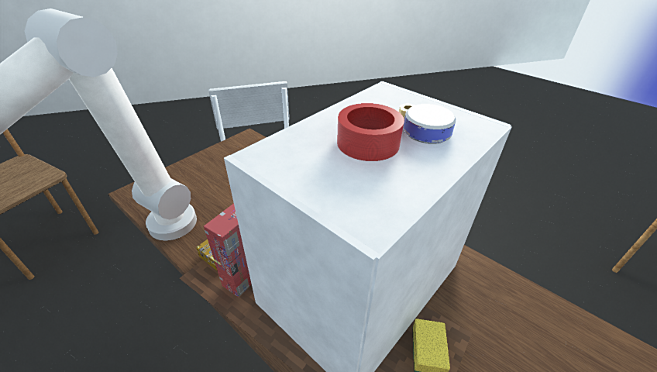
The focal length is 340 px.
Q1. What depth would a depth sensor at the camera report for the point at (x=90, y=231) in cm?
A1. The camera is 214 cm from the point at (x=90, y=231).

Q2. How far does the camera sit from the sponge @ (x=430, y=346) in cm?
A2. Maybe 68 cm.

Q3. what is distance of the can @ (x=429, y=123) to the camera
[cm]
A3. Close to 56 cm.

